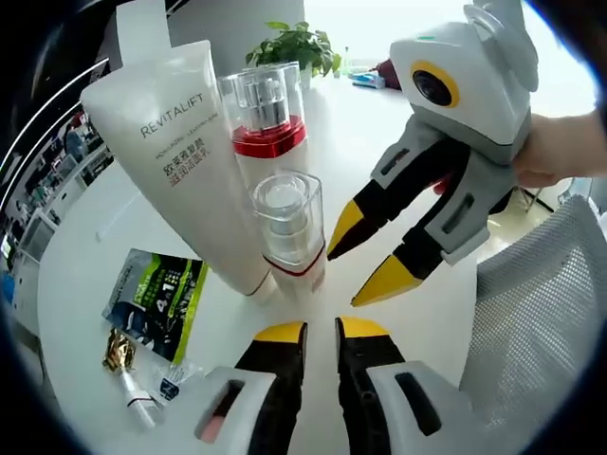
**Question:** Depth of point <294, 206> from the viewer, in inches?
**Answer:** 3.1 in

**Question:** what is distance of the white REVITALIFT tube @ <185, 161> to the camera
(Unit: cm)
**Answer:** 6.5 cm

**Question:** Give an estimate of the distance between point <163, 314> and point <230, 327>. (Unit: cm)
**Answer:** 8.3 cm

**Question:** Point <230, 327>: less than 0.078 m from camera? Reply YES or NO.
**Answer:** NO

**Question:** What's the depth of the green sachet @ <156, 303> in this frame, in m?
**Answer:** 0.164 m

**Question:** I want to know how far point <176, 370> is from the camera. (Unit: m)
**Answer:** 0.122 m

